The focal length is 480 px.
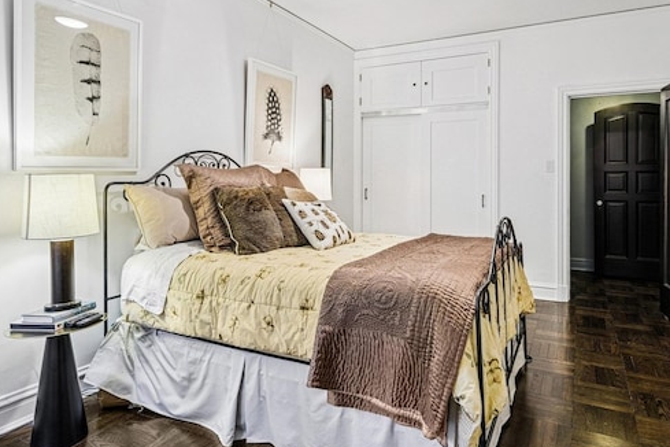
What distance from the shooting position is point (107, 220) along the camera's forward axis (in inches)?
110

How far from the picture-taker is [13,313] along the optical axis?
7.86 feet

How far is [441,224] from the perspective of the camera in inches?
204

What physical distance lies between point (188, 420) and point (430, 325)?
141cm

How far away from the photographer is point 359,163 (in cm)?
557

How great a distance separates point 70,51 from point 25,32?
22cm

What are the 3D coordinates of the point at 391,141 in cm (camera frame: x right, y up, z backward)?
(64, 92, -543)

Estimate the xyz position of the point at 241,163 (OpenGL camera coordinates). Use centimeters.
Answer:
(-71, 46, -377)

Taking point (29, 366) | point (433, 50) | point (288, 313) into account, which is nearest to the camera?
point (288, 313)

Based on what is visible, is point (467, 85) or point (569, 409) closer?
point (569, 409)

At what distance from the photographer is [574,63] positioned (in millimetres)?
4442

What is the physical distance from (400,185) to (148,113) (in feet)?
9.95

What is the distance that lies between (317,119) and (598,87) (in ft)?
8.67

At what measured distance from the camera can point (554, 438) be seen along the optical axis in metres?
2.10

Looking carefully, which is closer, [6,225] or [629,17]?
[6,225]

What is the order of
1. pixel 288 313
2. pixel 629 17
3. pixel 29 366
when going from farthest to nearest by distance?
pixel 629 17 > pixel 29 366 > pixel 288 313

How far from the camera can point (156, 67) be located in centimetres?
309

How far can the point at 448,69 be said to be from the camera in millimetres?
5012

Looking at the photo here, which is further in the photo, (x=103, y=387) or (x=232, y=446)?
(x=103, y=387)

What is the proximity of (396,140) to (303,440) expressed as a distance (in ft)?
12.9

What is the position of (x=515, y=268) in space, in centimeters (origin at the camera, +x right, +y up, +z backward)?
(104, -26, -271)

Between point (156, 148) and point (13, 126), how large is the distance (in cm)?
83

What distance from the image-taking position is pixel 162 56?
123 inches
